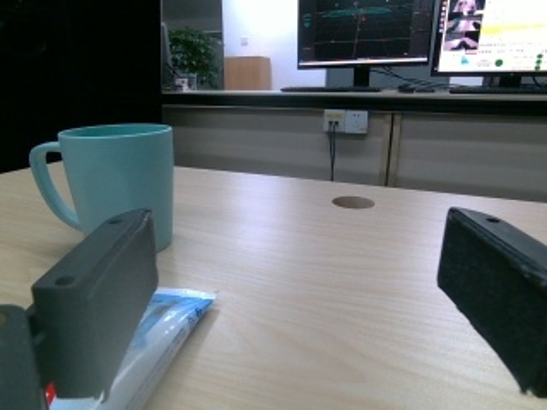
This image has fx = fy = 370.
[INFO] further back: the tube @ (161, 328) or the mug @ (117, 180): mug
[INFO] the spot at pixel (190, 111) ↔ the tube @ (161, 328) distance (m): 1.61
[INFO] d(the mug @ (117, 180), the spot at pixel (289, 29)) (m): 4.34
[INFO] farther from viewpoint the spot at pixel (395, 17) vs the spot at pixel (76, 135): spot at pixel (395, 17)
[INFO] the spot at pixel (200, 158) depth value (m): 1.75
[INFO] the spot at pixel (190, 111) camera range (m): 1.69
